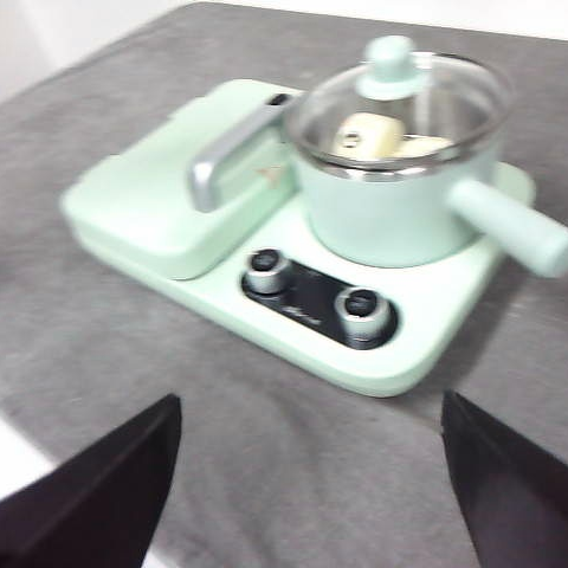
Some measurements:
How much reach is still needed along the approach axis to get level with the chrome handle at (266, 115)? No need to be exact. 364 mm.
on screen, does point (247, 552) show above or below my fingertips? Below.
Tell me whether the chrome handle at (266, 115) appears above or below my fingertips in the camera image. Above.
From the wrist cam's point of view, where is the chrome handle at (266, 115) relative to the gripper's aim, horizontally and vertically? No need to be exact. 35 mm left / 41 mm up.
